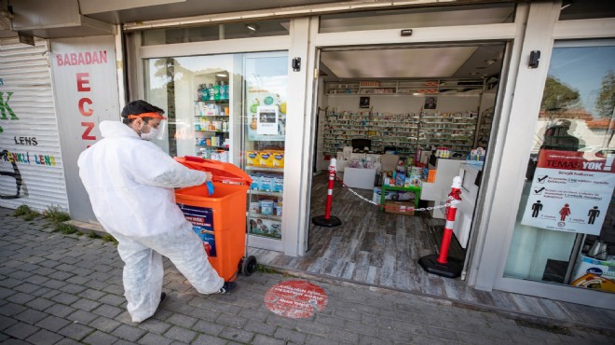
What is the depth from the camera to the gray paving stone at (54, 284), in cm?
268.6
